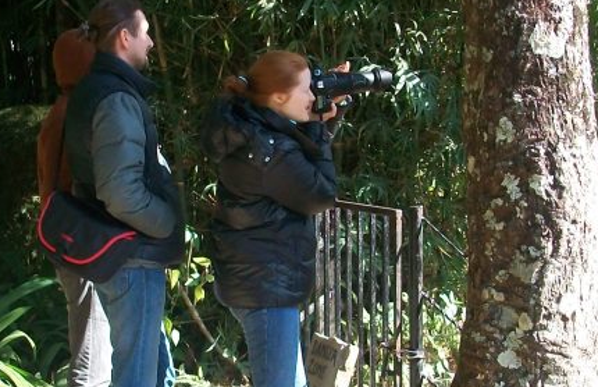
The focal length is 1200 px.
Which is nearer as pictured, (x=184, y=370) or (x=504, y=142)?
(x=504, y=142)

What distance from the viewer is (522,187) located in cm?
299

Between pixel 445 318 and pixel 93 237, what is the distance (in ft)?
8.35

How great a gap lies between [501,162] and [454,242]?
7.02 ft

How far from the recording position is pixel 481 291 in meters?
3.09

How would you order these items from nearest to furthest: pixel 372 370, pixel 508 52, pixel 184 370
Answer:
pixel 508 52
pixel 372 370
pixel 184 370

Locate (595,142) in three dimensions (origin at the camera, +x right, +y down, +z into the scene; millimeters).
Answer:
(754, -131, 3086)

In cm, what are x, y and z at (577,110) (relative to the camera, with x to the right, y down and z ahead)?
(69, -21, 302)

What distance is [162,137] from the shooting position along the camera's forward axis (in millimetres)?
5449

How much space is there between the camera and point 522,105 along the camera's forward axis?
9.79 feet

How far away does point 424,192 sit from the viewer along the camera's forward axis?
17.1 ft

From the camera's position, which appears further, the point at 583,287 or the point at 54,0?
the point at 54,0

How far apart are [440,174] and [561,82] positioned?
2.20m

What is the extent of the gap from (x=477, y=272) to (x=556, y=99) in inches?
19.0

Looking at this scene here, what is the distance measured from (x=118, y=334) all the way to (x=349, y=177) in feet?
6.40

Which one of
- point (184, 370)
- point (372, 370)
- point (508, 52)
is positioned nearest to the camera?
point (508, 52)

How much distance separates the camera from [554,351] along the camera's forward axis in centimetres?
304

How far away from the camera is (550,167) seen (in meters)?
2.99

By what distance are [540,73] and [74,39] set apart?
1.48 m

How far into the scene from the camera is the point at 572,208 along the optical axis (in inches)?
118

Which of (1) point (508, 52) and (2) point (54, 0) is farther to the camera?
(2) point (54, 0)

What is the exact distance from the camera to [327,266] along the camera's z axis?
4.02 meters

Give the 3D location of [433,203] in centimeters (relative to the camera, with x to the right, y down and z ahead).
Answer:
(59, 4, 531)
